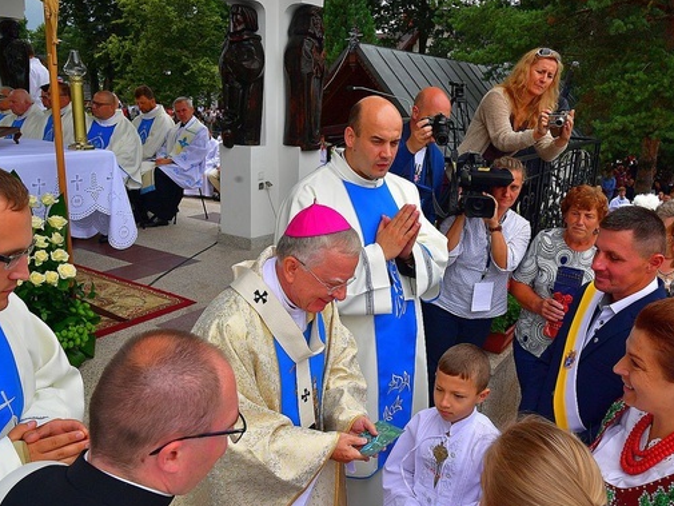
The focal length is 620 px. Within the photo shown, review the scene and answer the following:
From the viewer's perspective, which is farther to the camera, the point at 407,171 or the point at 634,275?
the point at 407,171

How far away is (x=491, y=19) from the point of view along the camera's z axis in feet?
37.2

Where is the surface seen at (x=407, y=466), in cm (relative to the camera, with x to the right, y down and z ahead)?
(29, 87, 250)

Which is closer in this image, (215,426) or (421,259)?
(215,426)

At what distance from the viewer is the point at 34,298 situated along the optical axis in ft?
13.2

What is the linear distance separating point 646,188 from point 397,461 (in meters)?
11.9

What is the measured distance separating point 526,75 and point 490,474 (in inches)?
122

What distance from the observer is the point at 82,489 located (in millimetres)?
1152

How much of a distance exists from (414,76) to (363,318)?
280 inches

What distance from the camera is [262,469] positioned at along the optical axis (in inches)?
79.0

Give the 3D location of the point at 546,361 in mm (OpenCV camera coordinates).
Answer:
(1000, 516, 2920)

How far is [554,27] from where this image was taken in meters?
10.9

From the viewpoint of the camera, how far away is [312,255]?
6.82 feet

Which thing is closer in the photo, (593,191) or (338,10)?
(593,191)

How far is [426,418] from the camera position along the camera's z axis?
2.47 meters

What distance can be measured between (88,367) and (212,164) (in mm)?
6771

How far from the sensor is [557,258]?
320 cm

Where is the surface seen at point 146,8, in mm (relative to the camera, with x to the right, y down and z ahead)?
(-6647, -8524, 22266)

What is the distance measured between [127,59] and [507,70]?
1939cm

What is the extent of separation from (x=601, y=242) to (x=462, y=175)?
0.92 metres

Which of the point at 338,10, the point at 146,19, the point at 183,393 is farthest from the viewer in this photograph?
the point at 146,19

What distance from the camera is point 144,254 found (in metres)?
6.75

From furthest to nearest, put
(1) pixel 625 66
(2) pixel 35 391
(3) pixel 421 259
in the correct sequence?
(1) pixel 625 66, (3) pixel 421 259, (2) pixel 35 391
